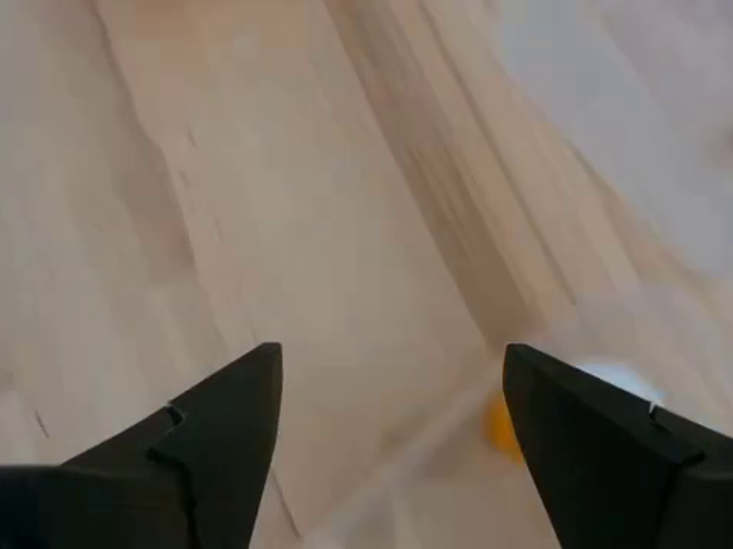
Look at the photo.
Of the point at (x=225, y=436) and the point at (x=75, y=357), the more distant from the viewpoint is the point at (x=75, y=357).
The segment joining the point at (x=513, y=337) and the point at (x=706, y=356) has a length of 10 cm.
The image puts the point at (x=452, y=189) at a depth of 25 cm.
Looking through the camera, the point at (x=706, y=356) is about 24 cm away.
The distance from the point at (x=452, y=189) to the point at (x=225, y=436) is 20 cm.
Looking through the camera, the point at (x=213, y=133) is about 25 cm away.
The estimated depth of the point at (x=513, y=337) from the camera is 24 cm.
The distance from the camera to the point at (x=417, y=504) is 22 cm.
